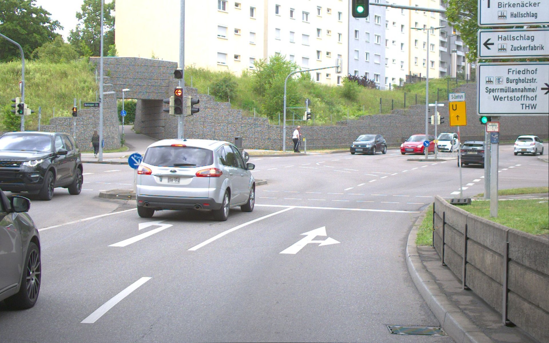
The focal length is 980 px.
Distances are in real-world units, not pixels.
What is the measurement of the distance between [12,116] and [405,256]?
2116 inches

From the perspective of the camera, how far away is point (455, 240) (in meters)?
11.7

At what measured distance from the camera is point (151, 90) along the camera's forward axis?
73.4 m

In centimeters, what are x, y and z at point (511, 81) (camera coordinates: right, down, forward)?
(455, -163, 1862)

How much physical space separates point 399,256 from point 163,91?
199 feet

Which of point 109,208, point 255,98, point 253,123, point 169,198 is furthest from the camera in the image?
point 255,98

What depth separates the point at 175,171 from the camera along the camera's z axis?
1924cm

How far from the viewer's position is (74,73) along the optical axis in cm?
7000

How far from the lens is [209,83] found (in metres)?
74.0

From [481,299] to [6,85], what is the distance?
62058 millimetres

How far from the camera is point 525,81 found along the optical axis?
1854cm

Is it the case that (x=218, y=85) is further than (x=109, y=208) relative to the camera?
Yes

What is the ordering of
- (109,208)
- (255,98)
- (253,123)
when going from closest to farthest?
(109,208) < (253,123) < (255,98)

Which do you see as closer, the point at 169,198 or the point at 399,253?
the point at 399,253

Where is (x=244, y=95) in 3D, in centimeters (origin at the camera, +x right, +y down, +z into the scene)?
(-215, -542, 7351)

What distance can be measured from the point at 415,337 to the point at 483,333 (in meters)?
0.67

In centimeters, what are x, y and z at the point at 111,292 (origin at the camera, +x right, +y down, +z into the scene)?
(-173, 132, 1049)

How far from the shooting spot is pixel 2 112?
64.7 metres

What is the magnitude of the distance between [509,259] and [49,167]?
1718 cm

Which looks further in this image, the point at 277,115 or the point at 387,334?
the point at 277,115

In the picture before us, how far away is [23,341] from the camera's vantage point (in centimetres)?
788

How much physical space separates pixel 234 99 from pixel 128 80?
8001 millimetres

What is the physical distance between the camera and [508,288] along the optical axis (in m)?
8.24
